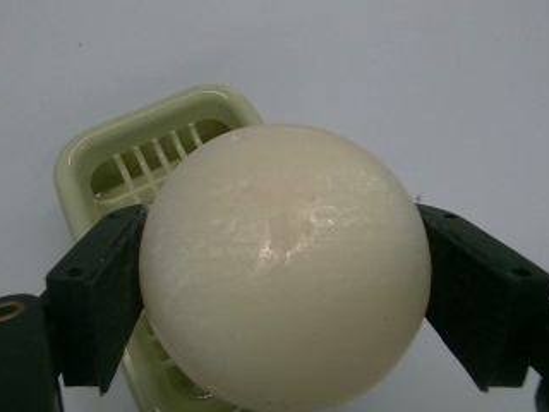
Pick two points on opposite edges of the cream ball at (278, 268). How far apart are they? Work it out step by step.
Physical span: about 6.2 cm
Edge pixels: (139, 268), (429, 268)
Span in pixels = 429 - 139 = 290 px
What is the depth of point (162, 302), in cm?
7.6
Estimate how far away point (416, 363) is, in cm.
14.7
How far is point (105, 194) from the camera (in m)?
0.158
